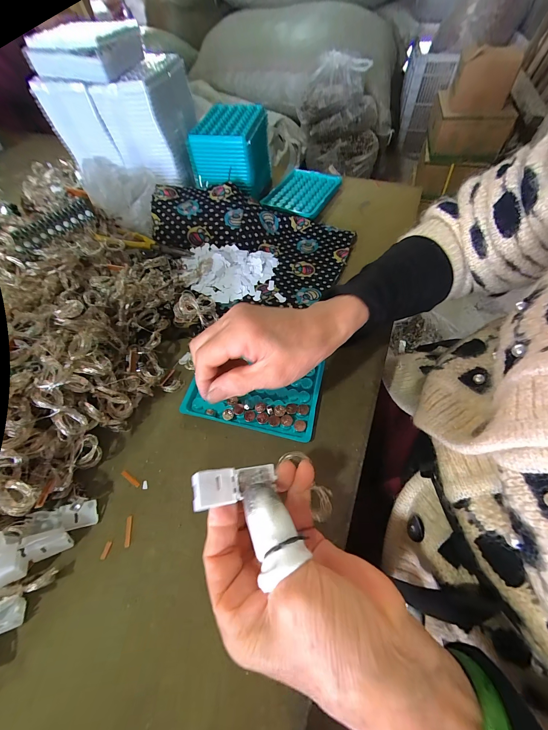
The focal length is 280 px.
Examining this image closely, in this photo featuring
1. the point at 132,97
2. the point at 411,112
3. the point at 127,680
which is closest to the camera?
the point at 127,680

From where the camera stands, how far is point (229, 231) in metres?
0.39

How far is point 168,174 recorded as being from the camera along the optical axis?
0.44 meters

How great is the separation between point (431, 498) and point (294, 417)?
0.456 feet

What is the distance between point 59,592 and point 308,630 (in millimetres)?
207

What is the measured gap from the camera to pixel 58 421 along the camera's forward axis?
223 mm

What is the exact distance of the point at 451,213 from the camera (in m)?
0.27

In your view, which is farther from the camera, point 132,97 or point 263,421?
point 132,97

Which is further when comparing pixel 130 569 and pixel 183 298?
pixel 183 298

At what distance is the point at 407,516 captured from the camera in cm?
25.8

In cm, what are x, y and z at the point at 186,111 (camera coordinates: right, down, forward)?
(-14.1, -40.7, 44.8)

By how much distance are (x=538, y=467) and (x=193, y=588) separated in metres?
0.24

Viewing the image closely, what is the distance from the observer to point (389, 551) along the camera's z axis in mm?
260

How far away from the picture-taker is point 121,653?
0.19 metres

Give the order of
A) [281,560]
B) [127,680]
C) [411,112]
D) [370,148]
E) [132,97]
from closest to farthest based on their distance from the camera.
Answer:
1. [281,560]
2. [127,680]
3. [132,97]
4. [370,148]
5. [411,112]

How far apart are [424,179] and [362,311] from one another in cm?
160.8

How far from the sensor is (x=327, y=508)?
0.21 m

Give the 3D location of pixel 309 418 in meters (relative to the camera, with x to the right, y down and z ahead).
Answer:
(0.034, 0.052, 0.269)

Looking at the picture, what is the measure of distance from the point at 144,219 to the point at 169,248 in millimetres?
88

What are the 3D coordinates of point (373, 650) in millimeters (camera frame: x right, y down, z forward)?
(43, 123, 121)

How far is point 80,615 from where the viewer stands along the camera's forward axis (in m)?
0.20

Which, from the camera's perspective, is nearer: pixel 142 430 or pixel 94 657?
pixel 94 657

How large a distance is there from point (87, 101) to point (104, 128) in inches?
1.19
